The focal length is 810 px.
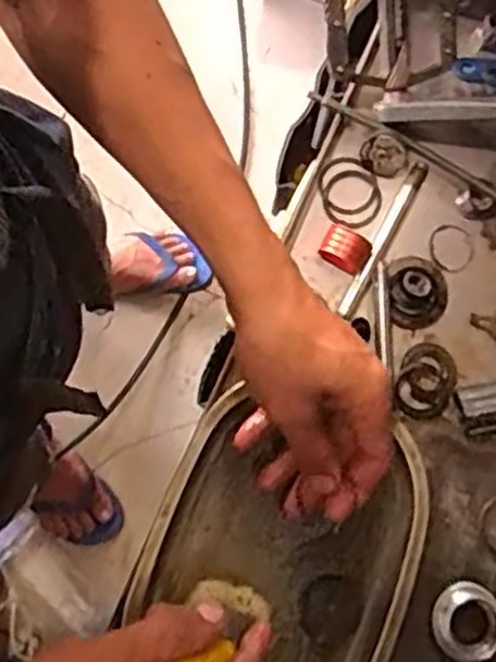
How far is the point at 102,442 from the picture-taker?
1.35 m

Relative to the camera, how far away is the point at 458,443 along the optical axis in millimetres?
554

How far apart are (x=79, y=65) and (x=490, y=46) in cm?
32.7

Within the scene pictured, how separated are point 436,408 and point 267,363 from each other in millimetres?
168

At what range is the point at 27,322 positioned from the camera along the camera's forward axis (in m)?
0.48

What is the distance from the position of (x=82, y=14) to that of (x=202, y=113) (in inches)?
3.22

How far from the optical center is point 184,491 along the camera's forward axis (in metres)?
0.55

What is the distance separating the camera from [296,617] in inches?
21.54

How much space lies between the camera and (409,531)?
0.55 meters

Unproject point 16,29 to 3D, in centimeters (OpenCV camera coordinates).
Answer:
(-12.5, -16.2, 41.5)

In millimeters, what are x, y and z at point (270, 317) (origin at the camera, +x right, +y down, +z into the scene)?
(12, -10, 438)

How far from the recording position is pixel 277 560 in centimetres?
55.2

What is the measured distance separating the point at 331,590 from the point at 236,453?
0.10 m

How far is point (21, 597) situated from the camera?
50.90 inches

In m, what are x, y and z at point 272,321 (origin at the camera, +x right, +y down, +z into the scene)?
(0.013, -0.007, 0.438)

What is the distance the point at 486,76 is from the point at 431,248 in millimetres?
128

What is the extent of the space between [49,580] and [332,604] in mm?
864

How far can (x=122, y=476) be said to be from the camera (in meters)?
1.35
